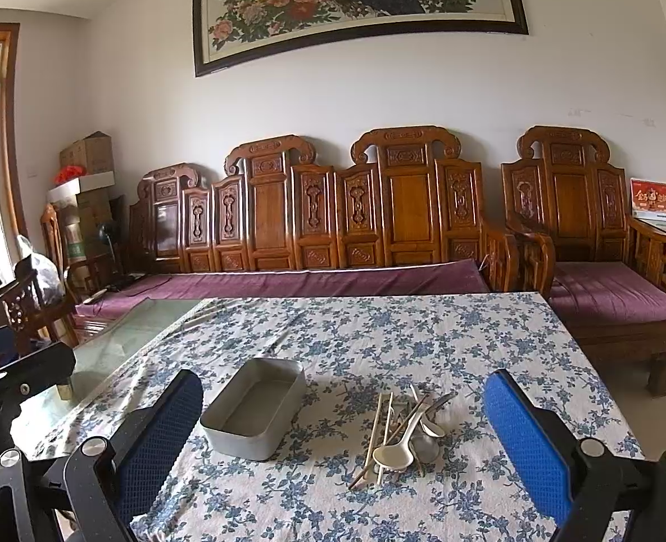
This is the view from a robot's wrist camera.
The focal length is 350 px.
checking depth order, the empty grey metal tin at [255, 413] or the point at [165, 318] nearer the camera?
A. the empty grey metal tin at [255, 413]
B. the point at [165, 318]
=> A
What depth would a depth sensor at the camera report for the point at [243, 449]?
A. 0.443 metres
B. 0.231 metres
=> A
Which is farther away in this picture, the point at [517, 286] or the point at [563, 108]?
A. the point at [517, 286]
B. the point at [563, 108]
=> B
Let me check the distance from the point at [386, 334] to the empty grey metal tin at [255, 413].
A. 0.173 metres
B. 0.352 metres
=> B
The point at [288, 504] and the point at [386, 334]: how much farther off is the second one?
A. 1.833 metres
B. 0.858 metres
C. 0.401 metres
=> C
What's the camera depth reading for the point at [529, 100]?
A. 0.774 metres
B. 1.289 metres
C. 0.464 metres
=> B
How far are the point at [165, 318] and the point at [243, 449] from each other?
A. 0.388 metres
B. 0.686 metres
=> B
